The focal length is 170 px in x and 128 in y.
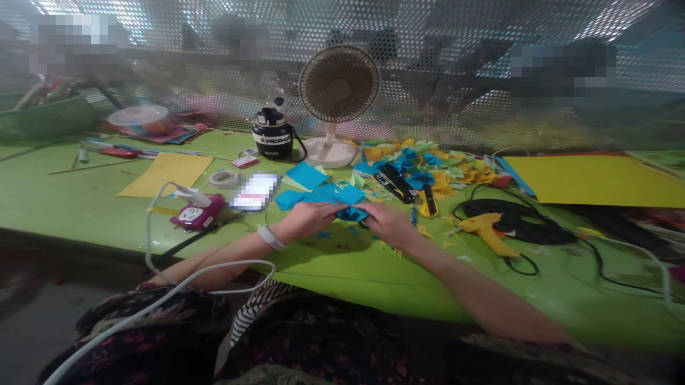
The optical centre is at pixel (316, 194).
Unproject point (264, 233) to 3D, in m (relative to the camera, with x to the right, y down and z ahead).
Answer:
(-0.084, 0.083, 0.270)

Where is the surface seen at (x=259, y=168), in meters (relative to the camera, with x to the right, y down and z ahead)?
(-0.170, -0.101, 0.497)

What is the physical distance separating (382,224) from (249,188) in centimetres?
32.3

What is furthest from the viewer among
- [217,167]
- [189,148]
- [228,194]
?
[189,148]

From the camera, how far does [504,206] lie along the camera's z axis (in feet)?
1.397

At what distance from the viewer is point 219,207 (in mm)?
368

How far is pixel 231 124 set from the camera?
2.193 feet

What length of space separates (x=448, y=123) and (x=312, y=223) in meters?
0.962

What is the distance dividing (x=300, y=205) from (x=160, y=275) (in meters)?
0.226

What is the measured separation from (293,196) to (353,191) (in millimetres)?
152

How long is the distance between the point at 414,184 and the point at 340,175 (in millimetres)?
213

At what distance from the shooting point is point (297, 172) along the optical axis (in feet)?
1.584

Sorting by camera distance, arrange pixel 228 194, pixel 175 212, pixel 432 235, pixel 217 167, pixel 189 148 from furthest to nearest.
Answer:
pixel 189 148
pixel 217 167
pixel 228 194
pixel 432 235
pixel 175 212

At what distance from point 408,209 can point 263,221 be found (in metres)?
0.344

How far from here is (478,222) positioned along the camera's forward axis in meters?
0.362

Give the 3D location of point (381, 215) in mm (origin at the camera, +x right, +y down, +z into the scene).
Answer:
(105, 45, 269)

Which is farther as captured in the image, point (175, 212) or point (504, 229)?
point (504, 229)

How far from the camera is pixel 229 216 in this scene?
1.195 feet

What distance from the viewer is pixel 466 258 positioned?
32.3 centimetres

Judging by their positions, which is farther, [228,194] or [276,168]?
[276,168]

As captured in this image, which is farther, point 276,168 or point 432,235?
point 276,168

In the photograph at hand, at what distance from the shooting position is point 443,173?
483mm

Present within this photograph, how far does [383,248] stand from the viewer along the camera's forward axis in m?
0.329
